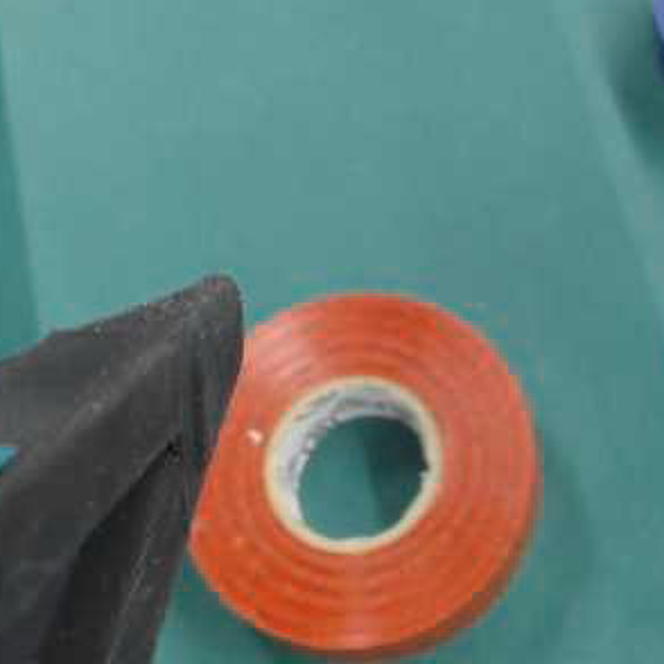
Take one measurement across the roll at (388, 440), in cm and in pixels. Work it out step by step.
True span: about 7.5 cm
Opposite edges: (324, 652), (430, 302)
Span in the image = sqrt((430 - 324)^2 + (652 - 302)^2) = 366 px
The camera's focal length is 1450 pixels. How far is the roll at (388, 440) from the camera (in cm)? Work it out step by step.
Depth = focal length * true span / span in the image = 1450 * 7.5 / 366 = 29.7 cm
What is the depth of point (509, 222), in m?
0.336
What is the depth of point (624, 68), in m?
0.349
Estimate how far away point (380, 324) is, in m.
0.309
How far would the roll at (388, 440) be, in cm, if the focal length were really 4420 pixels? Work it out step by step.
Depth = focal length * true span / span in the image = 4420 * 7.5 / 366 = 90.6 cm
